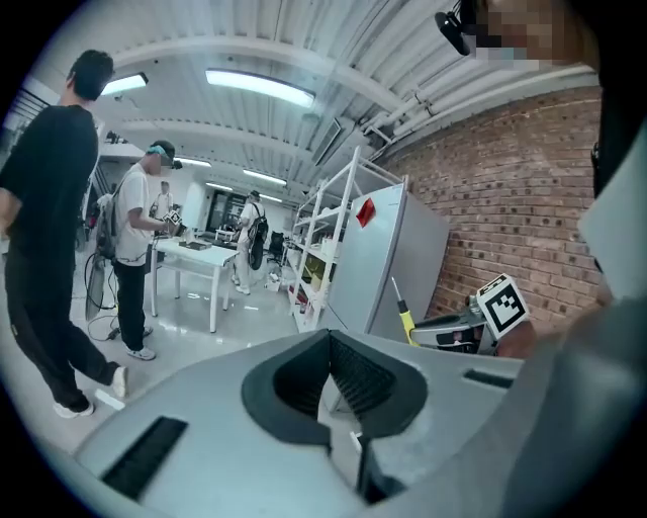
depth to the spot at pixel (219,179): 4.055 m.
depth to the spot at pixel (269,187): 4.507 m.
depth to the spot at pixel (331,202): 2.557 m.
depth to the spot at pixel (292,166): 3.408 m.
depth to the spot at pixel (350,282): 0.944 m.
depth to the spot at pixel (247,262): 2.400 m.
